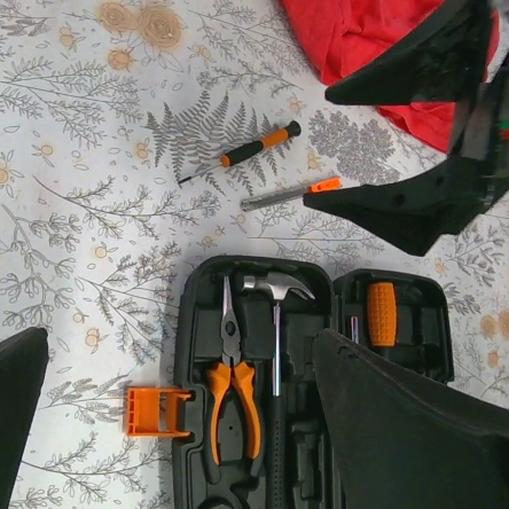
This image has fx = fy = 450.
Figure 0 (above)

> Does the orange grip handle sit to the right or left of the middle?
right
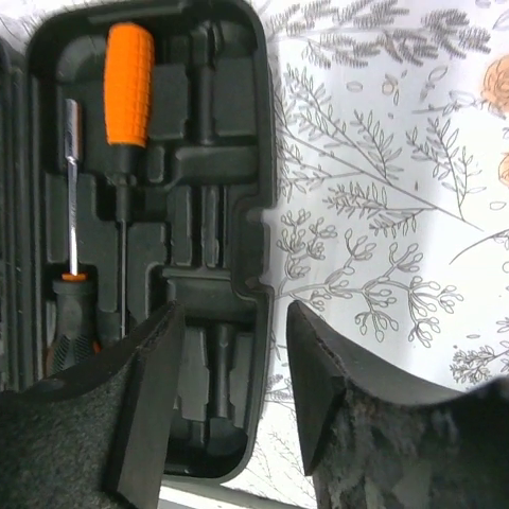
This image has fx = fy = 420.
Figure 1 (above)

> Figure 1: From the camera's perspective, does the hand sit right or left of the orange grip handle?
right
